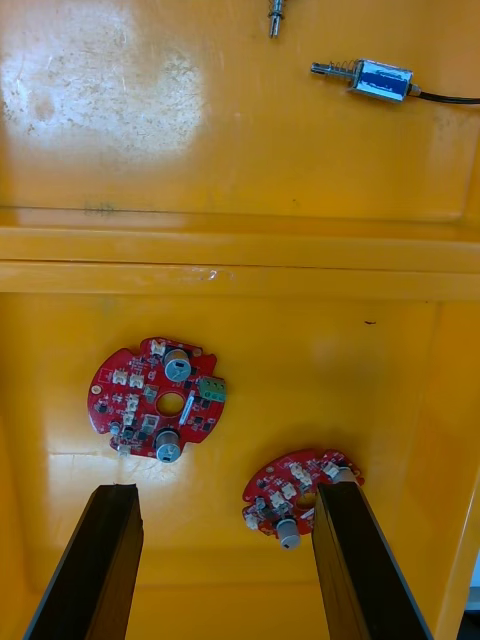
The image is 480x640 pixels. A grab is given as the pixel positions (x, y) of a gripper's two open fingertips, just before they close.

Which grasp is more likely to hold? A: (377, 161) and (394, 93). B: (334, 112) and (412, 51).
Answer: B

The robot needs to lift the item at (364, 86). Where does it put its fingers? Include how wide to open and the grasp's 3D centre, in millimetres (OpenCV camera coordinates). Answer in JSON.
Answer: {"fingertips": [[346, 116], [364, 44]], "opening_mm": 38, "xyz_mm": [70, -129, 219]}

